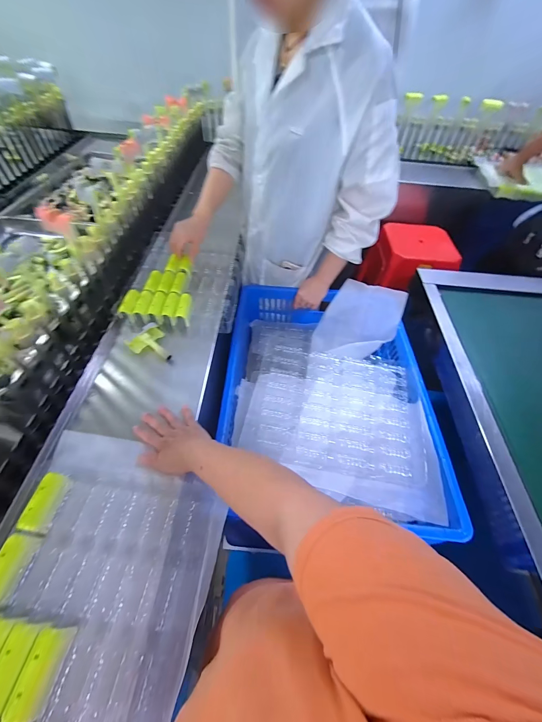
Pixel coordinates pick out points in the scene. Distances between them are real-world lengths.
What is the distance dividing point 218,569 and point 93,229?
2.191ft

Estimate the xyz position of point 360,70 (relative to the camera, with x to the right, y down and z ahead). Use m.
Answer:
(0.165, -0.537, 0.533)

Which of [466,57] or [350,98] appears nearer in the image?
[350,98]

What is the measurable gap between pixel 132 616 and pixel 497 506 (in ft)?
2.645

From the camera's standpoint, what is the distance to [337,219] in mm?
738

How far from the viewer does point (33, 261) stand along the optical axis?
0.802 metres

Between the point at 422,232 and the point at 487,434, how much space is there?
39.77 inches

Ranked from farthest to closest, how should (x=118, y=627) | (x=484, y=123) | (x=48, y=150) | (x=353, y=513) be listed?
(x=484, y=123) → (x=48, y=150) → (x=118, y=627) → (x=353, y=513)

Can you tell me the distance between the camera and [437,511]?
545 mm

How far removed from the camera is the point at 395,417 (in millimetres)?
614

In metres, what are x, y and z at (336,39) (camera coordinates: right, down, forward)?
(0.119, -0.583, 0.523)

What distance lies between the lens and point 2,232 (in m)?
0.858

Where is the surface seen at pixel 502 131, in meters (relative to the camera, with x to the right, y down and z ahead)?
(1.086, -1.079, 1.357)

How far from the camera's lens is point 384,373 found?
2.243 ft

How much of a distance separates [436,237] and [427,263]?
156 mm

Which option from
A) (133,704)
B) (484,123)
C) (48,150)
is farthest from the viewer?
(484,123)

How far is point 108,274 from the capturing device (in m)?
0.682

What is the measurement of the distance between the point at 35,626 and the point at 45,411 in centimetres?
33.1

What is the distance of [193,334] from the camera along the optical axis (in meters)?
0.699

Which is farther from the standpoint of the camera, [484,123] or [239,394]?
[484,123]

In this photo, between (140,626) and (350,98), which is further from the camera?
(350,98)

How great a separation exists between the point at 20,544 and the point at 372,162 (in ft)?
2.983

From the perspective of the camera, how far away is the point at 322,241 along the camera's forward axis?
802 millimetres
